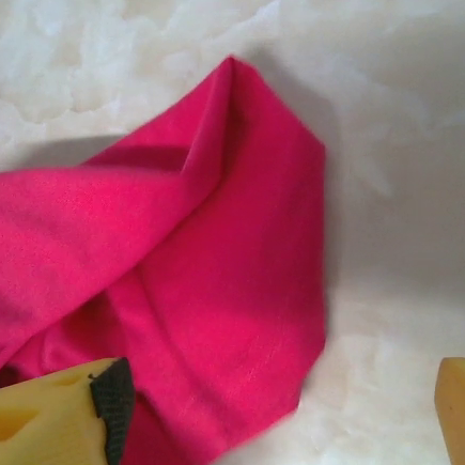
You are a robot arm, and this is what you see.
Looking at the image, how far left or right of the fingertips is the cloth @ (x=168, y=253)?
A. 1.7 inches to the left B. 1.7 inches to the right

A. 1.7 inches to the left

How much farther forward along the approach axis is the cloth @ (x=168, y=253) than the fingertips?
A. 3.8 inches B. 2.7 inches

B. 2.7 inches

